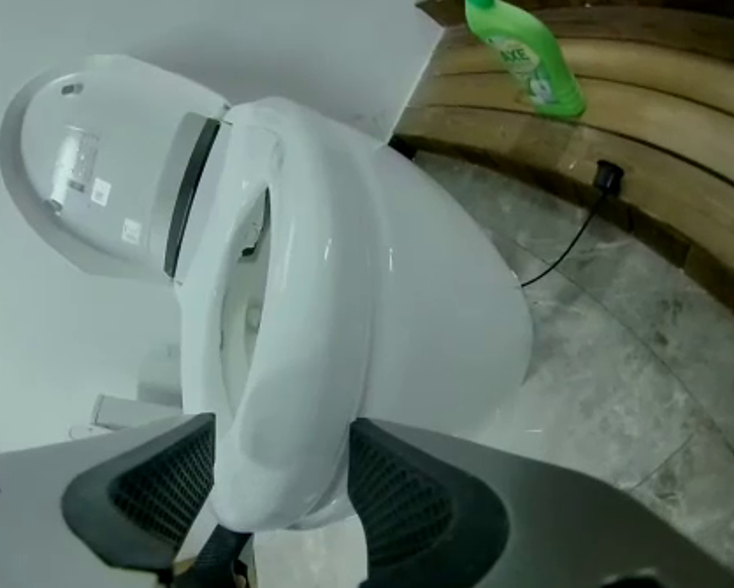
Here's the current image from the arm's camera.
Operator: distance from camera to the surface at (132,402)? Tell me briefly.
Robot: About 26.5 in from the camera.
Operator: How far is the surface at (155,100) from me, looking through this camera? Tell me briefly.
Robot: Looks like 12.2 in.
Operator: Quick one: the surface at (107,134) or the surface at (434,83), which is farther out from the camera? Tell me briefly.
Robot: Probably the surface at (434,83).
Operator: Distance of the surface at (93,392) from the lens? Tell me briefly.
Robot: About 28.2 in from the camera.
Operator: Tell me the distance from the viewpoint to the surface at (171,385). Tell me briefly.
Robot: It's roughly 33.6 in from the lens.
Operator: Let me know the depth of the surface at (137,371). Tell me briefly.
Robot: Somewhere near 29.7 in.
